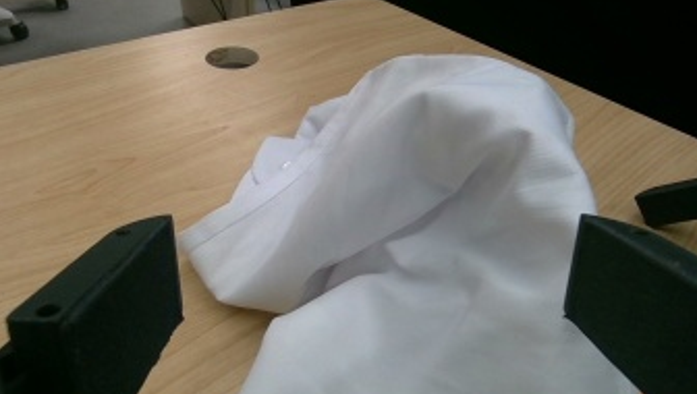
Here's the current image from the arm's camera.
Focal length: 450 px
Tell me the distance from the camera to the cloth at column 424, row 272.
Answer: approximately 172 mm
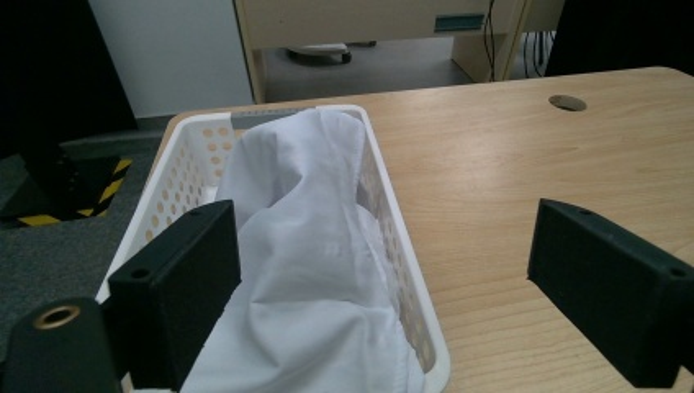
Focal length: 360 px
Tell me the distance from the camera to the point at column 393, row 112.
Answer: approximately 482 mm
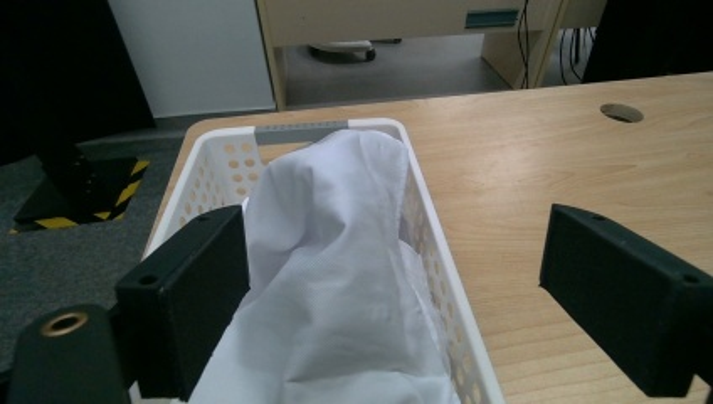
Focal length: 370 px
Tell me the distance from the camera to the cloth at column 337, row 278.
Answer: approximately 135 mm
